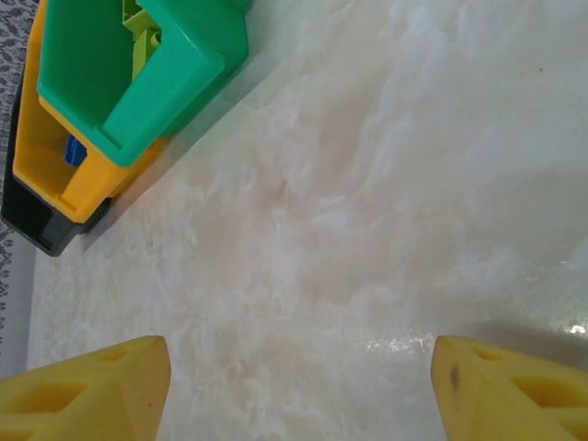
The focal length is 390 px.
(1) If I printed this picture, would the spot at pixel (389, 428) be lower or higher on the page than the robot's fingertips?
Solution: Lower
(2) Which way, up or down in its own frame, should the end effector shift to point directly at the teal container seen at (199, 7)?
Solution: Up
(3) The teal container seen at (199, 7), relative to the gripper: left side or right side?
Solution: Left
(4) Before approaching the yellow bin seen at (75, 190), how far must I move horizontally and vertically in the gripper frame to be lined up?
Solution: 17.7 cm to the left, then 4.6 cm down
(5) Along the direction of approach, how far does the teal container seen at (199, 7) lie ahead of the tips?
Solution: Roughly 13.9 cm
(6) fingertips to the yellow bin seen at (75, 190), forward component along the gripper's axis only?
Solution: Roughly 21.2 cm
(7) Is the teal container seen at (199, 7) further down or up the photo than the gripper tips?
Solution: Up
